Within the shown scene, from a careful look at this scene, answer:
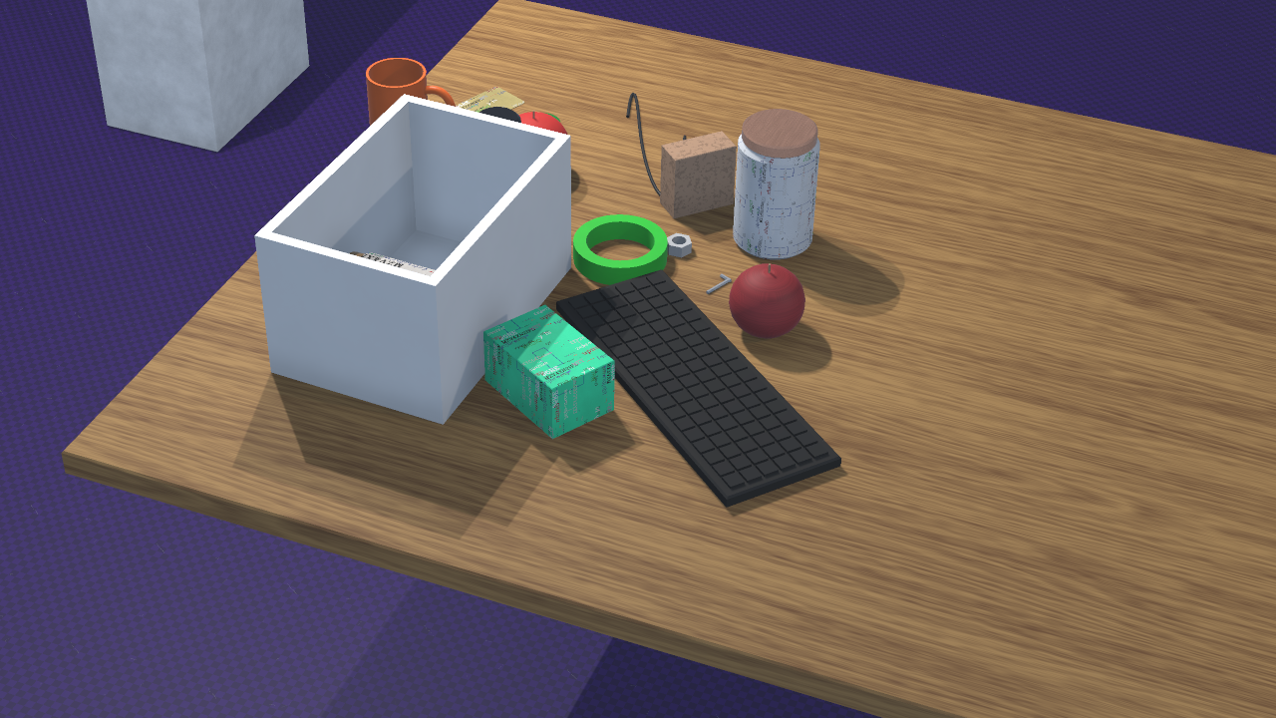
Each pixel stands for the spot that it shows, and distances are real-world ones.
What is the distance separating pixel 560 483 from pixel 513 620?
0.905 meters

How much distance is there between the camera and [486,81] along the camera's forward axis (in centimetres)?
256.1

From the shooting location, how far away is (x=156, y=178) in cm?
370.1

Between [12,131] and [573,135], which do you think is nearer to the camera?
[573,135]

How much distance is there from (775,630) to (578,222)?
0.671 metres

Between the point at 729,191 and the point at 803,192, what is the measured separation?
0.145 m

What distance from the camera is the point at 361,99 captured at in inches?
154.86

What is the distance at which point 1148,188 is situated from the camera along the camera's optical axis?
238.8 cm

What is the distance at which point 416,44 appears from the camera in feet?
13.476

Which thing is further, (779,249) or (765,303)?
(779,249)

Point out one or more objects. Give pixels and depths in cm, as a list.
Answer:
- nut (679, 245): 225.6 cm

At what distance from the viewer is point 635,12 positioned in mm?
4229

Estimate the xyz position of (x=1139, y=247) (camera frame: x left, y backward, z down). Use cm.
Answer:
(-56.7, -229.1, -12.6)

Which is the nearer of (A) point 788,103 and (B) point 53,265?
(A) point 788,103

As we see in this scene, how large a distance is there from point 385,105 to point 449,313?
485 mm

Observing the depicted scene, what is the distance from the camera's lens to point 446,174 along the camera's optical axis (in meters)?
2.225

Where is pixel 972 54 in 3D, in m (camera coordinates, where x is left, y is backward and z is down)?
(-0.678, -4.112, -0.617)

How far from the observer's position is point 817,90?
100.67 inches
